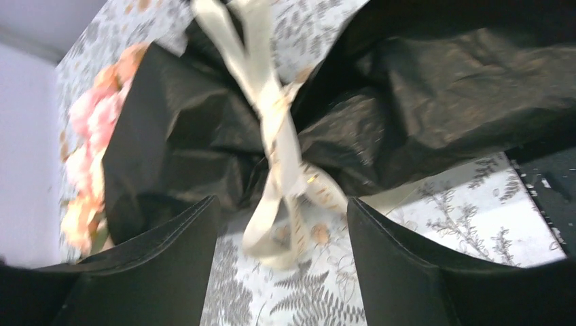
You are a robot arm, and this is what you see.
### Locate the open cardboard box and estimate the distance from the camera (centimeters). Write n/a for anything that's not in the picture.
n/a

